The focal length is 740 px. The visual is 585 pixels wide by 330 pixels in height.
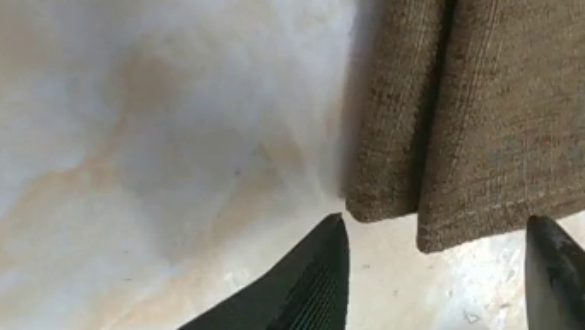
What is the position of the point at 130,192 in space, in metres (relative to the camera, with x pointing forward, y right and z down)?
(0.145, -0.029, 0.005)

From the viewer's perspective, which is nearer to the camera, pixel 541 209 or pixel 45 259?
pixel 45 259

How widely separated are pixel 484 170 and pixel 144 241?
0.075 meters

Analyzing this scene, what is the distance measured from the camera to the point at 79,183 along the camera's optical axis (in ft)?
0.460

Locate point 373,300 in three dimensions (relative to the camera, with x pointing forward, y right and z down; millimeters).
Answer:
(184, 21, 33)

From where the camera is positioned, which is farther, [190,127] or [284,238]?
[284,238]

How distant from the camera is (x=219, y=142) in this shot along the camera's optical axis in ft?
0.480

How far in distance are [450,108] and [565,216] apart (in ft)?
0.191

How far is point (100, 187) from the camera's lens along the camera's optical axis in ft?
0.465

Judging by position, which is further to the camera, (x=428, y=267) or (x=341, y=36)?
(x=428, y=267)

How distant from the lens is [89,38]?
0.422 ft

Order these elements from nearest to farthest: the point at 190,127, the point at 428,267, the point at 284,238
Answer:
the point at 190,127
the point at 284,238
the point at 428,267

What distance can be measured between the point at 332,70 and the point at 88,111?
0.045 metres

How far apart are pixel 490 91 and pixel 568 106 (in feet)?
0.091

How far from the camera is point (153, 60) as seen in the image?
0.134 metres

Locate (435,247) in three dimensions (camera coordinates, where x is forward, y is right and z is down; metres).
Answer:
(0.170, 0.033, 0.019)

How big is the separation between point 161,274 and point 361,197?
44 mm

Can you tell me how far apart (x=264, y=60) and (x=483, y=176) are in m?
0.059

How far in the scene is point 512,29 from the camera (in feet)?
0.498

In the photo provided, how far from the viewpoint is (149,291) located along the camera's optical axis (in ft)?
0.515

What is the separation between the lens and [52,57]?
128 mm

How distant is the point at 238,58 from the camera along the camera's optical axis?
0.458 ft

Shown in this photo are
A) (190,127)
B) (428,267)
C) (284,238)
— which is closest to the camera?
(190,127)
